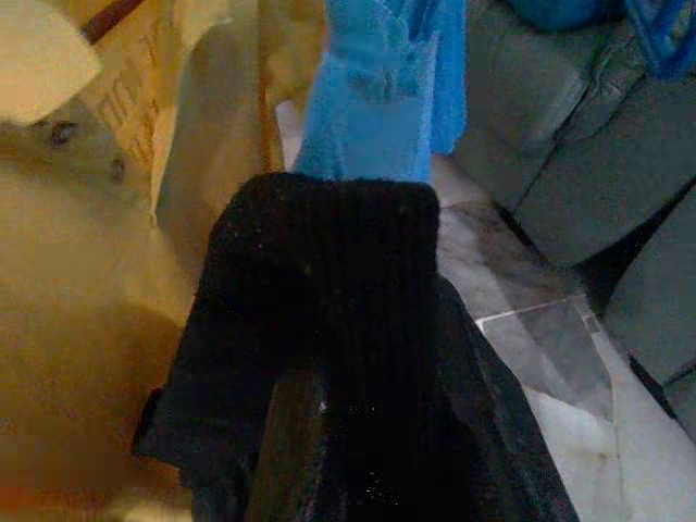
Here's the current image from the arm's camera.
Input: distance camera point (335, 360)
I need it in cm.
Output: 6.1cm.
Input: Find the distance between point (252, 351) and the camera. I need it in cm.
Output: 9.0cm.
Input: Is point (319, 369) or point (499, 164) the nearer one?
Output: Point (319, 369).
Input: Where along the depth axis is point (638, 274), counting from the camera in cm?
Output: 81.4cm.
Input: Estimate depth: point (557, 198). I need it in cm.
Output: 89.7cm.
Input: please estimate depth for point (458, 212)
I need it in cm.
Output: 100.0cm.
